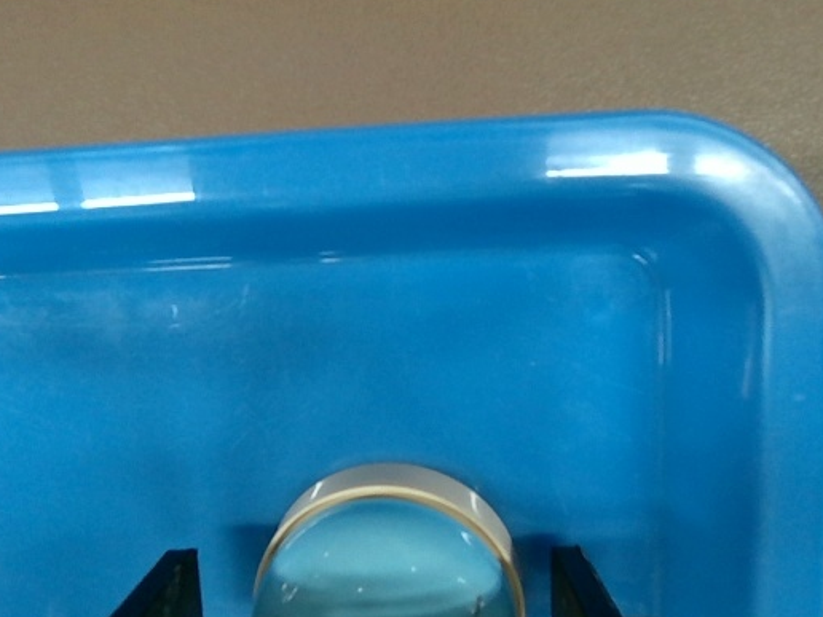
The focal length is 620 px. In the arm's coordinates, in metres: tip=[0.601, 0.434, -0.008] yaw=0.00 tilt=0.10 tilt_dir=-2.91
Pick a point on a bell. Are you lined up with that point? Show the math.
Bell: at (388, 589)
Where the gripper would land: (374, 560)
Error right in the image ≈ 0.009 m
Error up in the image ≈ 0.015 m (measured parallel to the ground, though from here the point appears below the landing spot)
Image right, in the arm's axes = (cos(yaw), sin(yaw)) = (cos(0.00), sin(0.00)) = (1.000, 0.000)
Image up, in the arm's axes = (-sin(yaw), cos(yaw)) = (0.000, 1.000)
Move = error right × image right + error up × image up = 0.009 × (1.000, 0.000) + 0.015 × (0.000, 1.000) = (0.009, 0.015) m
Target = tip + move = (0.601, 0.434) + (0.009, 0.015) = (0.610, 0.449) m
Length of the move = √(0.009² + 0.015²) = 0.017 m
Lined up (within 0.02 m)? 0.017 < 0.02, so yes
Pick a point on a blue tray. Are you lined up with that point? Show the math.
Blue tray: at (380, 188)
Where the gripper would land: (374, 560)
Error right in the image ≈ 0.009 m
Error up in the image ≈ 0.093 m
Image right, in the arm's axes = (cos(yaw), sin(yaw)) = (cos(0.00), sin(0.00)) = (1.000, 0.000)
Image up, in the arm's axes = (-sin(yaw), cos(yaw)) = (0.000, 1.000)
Move = error right × image right + error up × image up = 0.009 × (1.000, 0.000) + 0.093 × (0.000, 1.000) = (0.009, 0.093) m
Target = tip + move = (0.601, 0.434) + (0.009, 0.093) = (0.610, 0.527) m
Length of the move = √(0.009² + 0.093²) = 0.093 m
Lined up (within 0.02 m)? 0.093 ≥ 0.02, so no
